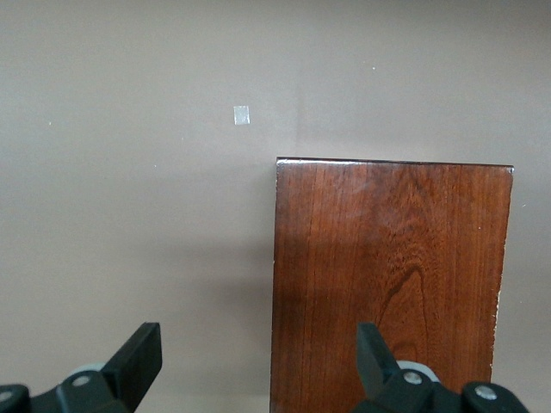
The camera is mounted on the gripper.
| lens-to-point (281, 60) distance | 21.2 inches |
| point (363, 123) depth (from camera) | 21.7 inches |
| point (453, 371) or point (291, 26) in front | point (453, 371) |
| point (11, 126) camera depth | 21.4 inches |
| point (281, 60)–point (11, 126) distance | 17.9 inches |
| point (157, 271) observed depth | 22.6 inches |
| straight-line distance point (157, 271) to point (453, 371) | 18.1 inches |
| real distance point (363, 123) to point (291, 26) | 7.7 inches |
